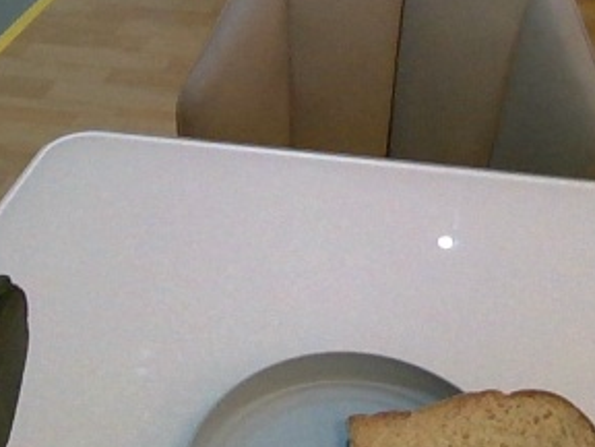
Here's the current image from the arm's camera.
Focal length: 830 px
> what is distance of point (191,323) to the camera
0.618 metres or so.
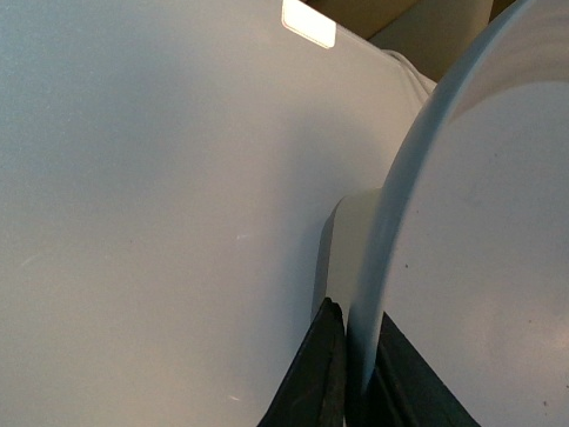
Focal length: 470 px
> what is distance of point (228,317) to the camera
0.423 metres or so.
